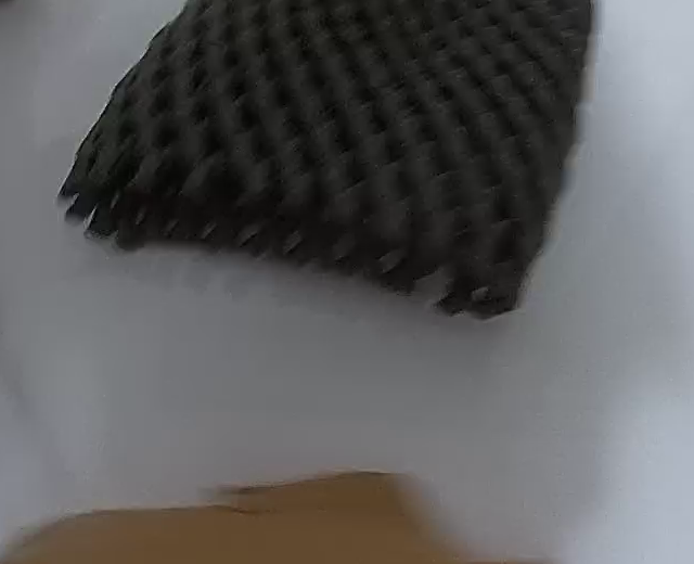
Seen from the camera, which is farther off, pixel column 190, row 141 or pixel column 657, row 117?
pixel column 657, row 117
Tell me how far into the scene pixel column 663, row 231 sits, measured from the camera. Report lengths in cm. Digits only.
14.3
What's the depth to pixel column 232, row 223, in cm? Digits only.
13.2
